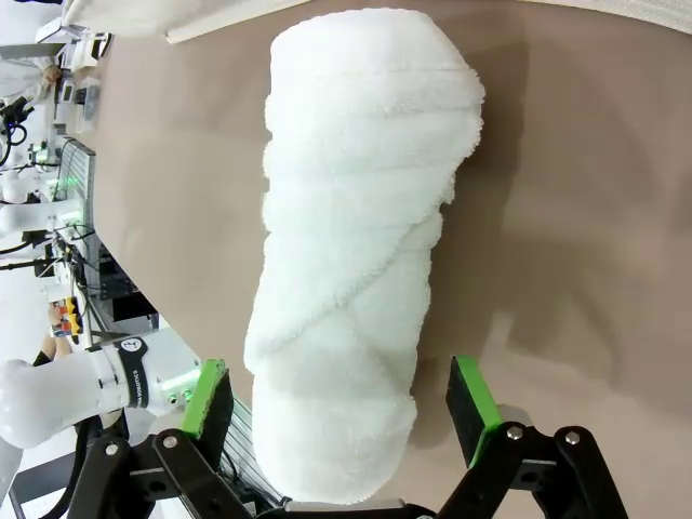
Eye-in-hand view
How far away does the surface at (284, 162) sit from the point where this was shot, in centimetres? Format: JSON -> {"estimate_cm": 12.9}
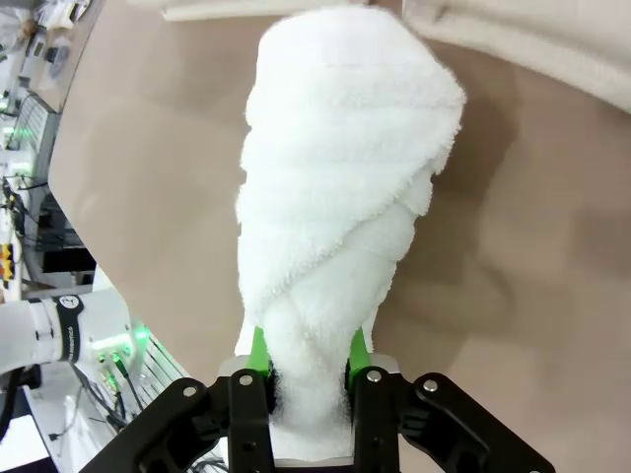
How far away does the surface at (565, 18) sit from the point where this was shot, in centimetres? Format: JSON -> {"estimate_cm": 9.8}
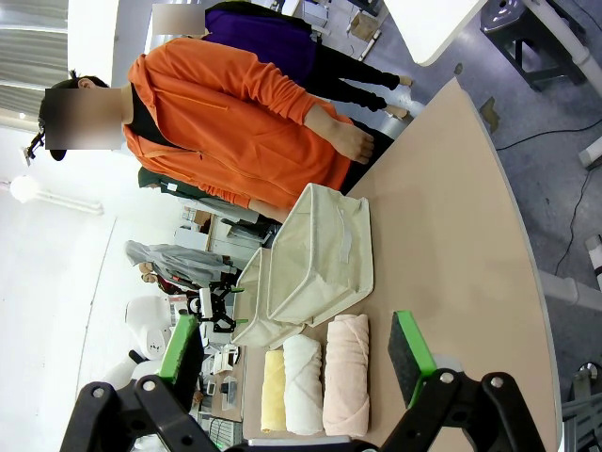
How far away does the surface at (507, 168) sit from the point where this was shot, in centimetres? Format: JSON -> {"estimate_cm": 133.2}
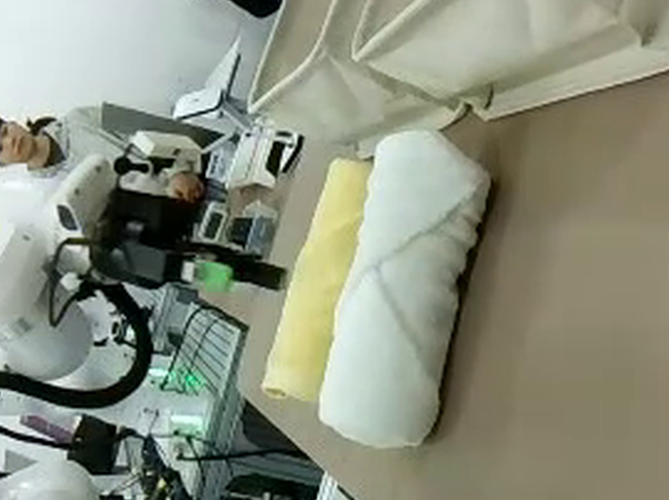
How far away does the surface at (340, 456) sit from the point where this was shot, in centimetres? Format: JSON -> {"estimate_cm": 76.6}
